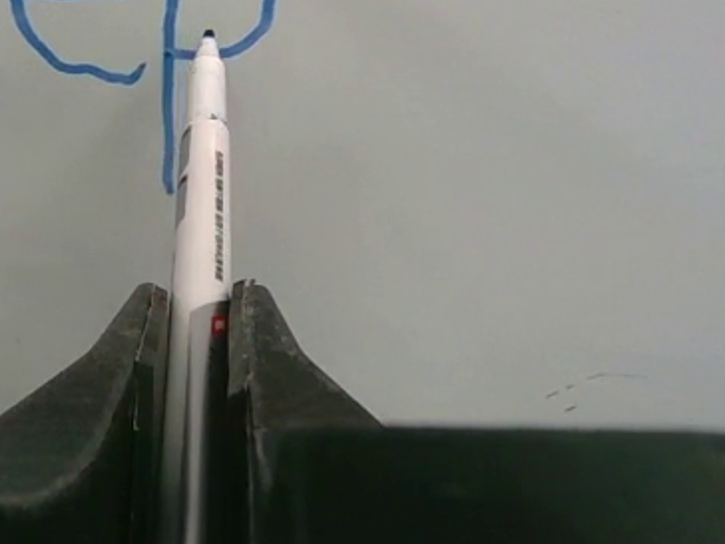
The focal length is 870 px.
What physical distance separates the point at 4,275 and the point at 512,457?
0.249 m

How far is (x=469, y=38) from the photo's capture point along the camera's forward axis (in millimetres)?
226

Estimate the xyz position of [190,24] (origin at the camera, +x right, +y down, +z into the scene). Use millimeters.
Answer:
(-43, -62, 209)

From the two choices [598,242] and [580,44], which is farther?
[598,242]

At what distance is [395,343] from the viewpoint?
12.14 inches

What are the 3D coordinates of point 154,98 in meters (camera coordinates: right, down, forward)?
(-0.055, -0.046, 0.221)

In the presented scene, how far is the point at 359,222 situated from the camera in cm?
26.5

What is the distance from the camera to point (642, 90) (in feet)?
0.816

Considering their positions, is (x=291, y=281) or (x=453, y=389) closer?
(x=291, y=281)

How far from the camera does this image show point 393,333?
304mm

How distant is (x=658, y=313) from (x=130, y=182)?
19.0 centimetres

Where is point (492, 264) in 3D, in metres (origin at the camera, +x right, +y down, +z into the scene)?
(0.041, -0.003, 0.288)

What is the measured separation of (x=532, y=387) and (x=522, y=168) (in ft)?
0.355

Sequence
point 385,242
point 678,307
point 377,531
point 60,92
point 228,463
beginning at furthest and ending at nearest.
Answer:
point 678,307
point 385,242
point 60,92
point 228,463
point 377,531

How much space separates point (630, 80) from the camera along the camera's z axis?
0.245 metres

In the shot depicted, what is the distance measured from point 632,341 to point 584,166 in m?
0.090

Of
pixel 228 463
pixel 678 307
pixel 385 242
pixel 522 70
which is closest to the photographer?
pixel 228 463

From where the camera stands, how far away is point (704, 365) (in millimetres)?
346

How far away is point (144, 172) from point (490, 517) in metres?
0.218

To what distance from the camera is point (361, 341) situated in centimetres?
30.4

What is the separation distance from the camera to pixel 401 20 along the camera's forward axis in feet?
0.719

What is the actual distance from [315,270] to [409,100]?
6.6 cm

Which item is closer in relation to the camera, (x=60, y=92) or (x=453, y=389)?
(x=60, y=92)
